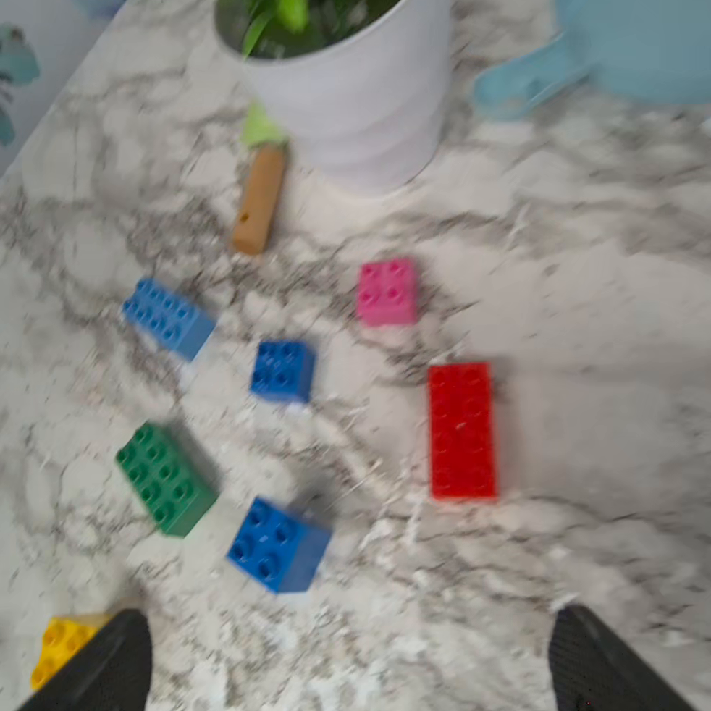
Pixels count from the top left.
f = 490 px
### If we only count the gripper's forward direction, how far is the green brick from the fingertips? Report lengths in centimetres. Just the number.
15.4

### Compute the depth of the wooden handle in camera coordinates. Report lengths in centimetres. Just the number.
35.2

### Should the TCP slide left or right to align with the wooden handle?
left

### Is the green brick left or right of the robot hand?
left

